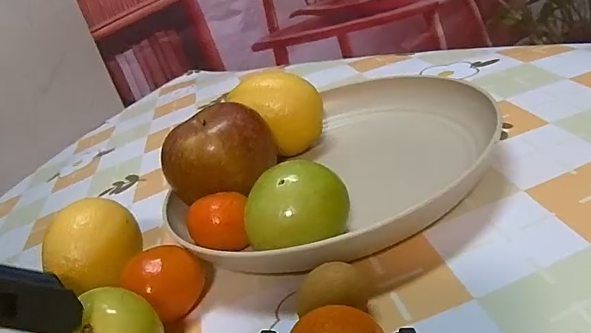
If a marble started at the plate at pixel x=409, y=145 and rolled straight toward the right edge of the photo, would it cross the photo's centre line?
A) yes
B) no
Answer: B
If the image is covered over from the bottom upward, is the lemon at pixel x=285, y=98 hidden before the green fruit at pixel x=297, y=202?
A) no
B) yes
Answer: A
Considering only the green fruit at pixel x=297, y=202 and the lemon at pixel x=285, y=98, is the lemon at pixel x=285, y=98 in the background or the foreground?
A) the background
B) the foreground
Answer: A
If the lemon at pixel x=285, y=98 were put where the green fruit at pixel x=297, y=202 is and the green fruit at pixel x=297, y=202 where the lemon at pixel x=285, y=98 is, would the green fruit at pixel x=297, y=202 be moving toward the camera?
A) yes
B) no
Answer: B
